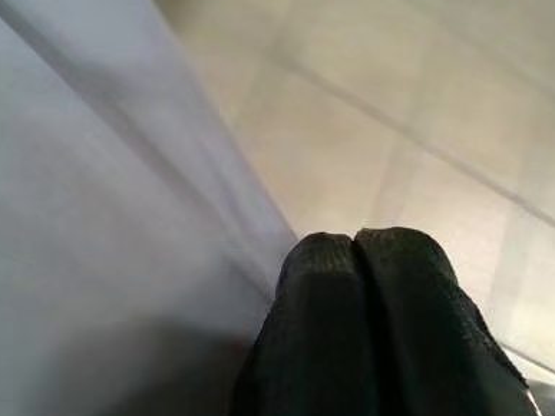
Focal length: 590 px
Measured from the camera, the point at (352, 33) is 0.75 m away.
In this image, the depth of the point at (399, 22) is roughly 0.77 m.
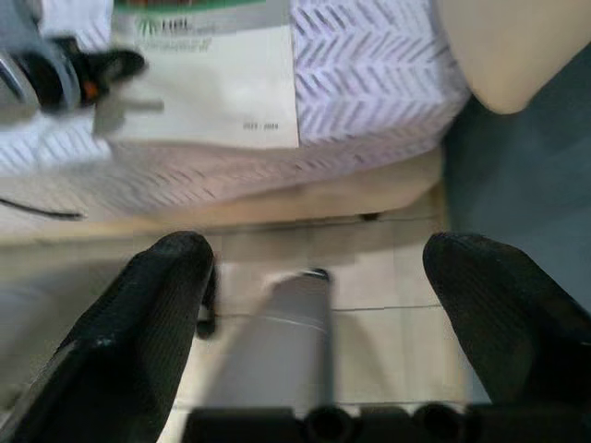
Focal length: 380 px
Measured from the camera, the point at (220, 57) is 0.39 m away.
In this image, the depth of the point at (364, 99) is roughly 0.37 m.
